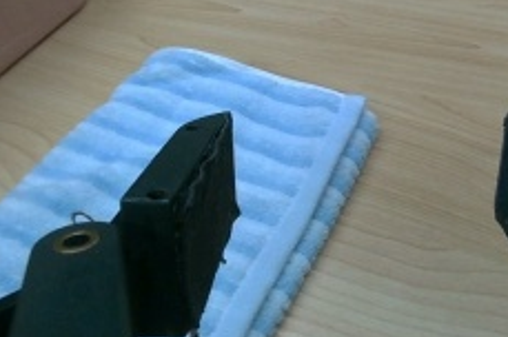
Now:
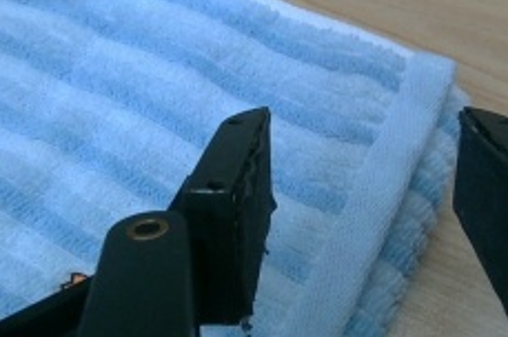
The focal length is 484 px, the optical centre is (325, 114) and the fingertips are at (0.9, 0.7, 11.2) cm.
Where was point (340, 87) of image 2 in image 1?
[308, 113]
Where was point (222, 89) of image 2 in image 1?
[250, 119]
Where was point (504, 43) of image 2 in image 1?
[400, 91]
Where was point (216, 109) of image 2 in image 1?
[248, 131]
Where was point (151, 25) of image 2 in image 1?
[212, 92]
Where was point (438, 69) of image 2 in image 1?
[357, 101]
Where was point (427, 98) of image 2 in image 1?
[351, 115]
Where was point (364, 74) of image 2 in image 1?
[320, 105]
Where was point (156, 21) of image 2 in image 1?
[214, 89]
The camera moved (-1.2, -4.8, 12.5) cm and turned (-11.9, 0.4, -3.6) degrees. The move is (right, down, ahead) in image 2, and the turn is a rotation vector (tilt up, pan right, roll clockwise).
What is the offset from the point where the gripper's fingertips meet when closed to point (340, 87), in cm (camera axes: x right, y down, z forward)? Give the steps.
In image 1: (308, 113)
Lens distortion: small
Without the rotation = (308, 113) rotated by (11.9, -0.4, 3.6) degrees = (307, 10)
Shift in y = 10 − 87 = -77 px
Pixels from centre = 10 − 114 = -104 px
Depth = (focal length × move down − pixels from centre × move ahead) / shift = (484 × (-4.8) − (-104) × 12.5) / (-77) = (-2323.2 − (-1300)) / (-77) = -1023.2 / (-77) = 13.3 cm
Right of the camera = (x − centre x) × depth / focal length = (340 − 325) × 13.3 / 484 = 0.4 cm
Down from the camera = (y − centre y) × depth / focal length = (87 − 114) × 13.3 / 484 = -0.7 cm
Offset = (right, down, depth) − fingertips = (0.4, -0.7, 13.3) − (0.9, 0.7, 11.2) = (-0.5, -1.4, 2.1) cm
Between the fingers? no
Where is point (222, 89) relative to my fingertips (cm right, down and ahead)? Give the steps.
In image 1: (250, 119)
Lens distortion: small
Without the rotation = (250, 119) rotated by (11.9, -0.4, 3.6) degrees = (248, 12)
Shift in y = 12 − 89 = -77 px
Pixels from centre = 12 − 114 = -102 px
Depth = (focal length × move down − pixels from centre × move ahead) / shift = (484 × (-4.8) − (-102) × 12.5) / (-77) = (-2323.2 − (-1275)) / (-77) = -1048.2 / (-77) = 13.6 cm
Right of the camera = (x − centre x) × depth / focal length = (222 − 325) × 13.6 / 484 = -2.9 cm
Down from the camera = (y − centre y) × depth / focal length = (89 − 114) × 13.6 / 484 = -0.7 cm
Offset = (right, down, depth) − fingertips = (-2.9, -0.7, 13.6) − (0.9, 0.7, 11.2) = (-3.8, -1.4, 2.4) cm
Between the fingers? no
